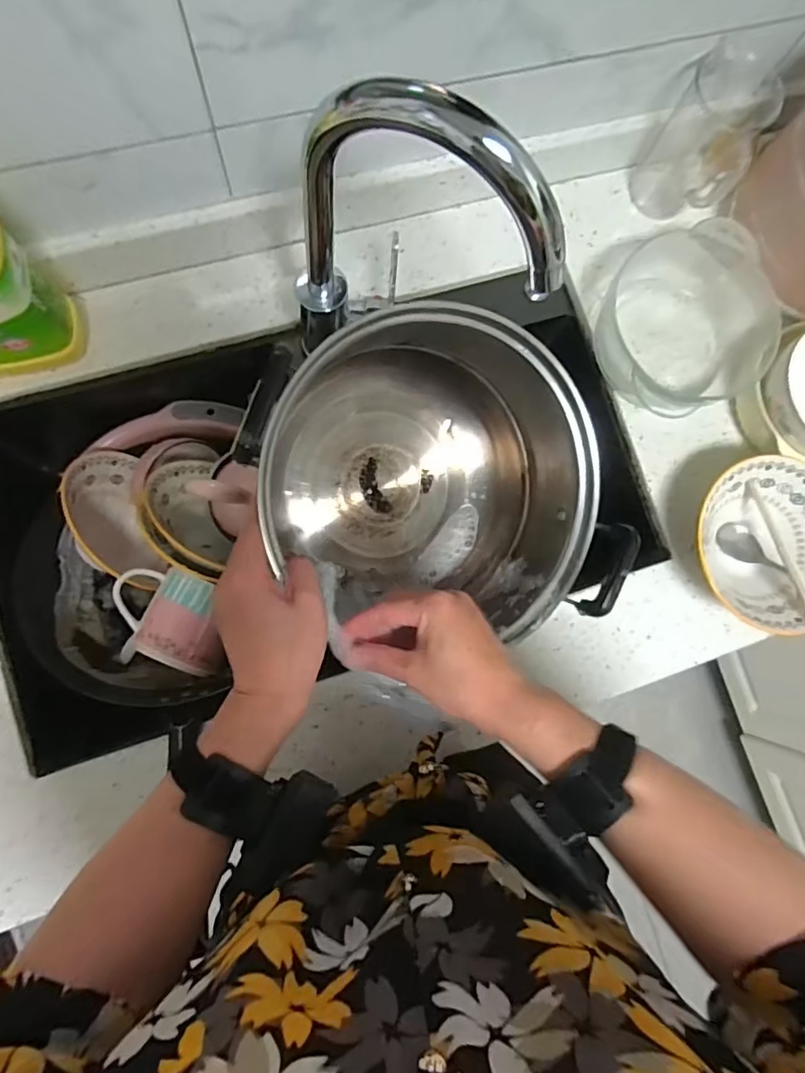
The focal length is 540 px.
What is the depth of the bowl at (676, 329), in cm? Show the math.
Opposite edges: (682, 227), (682, 416)
Real size ≈ 20.9 cm
Size in pixels = 416 - 227 = 189 px
Distance from the camera = focal length * real size / size in pixels = 540 * 20.9 / 189 = 59.7 cm
